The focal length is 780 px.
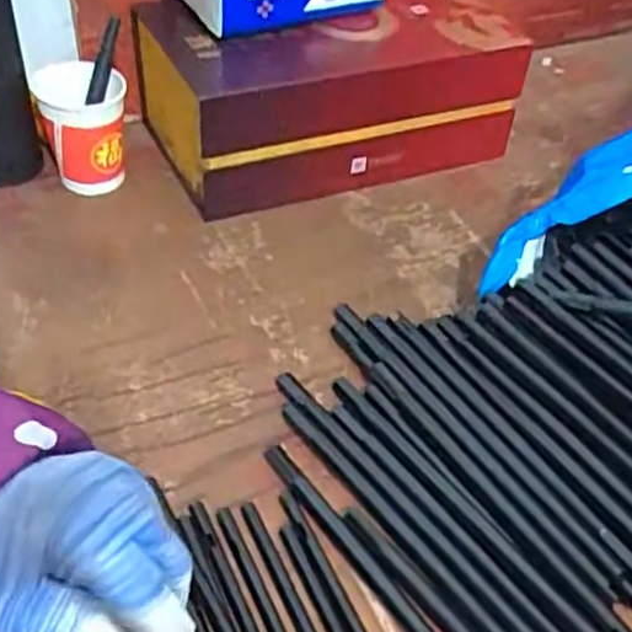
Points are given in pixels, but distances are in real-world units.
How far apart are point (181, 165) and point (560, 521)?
1.333 ft

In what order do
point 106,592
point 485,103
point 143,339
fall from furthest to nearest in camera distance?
point 485,103 → point 143,339 → point 106,592

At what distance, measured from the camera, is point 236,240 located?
619 mm

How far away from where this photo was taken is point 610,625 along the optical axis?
38.5 centimetres

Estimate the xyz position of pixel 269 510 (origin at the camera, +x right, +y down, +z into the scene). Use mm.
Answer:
(-26, 111, 438)

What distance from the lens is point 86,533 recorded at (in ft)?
0.873

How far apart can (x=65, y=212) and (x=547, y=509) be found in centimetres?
44.2

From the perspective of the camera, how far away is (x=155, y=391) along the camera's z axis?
50.2cm

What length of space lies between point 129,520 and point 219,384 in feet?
0.759

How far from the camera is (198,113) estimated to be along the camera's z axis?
56.9 cm

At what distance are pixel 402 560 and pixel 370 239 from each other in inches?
11.54

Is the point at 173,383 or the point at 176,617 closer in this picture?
the point at 176,617

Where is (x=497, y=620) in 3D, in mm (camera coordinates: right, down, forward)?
(93, 156, 393)

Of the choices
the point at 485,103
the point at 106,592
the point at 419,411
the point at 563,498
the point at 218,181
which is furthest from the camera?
the point at 485,103

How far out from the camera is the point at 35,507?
27.1 centimetres

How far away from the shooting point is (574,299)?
50.1 centimetres

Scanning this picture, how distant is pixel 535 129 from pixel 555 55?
15.3cm

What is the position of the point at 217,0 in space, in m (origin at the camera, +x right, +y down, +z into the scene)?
(-0.074, -0.236, 0.597)

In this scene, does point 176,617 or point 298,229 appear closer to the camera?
point 176,617

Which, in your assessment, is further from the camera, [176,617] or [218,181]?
[218,181]

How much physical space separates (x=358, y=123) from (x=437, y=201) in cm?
9.7

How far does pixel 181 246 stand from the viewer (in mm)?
612

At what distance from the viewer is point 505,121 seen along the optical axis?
72.4 centimetres
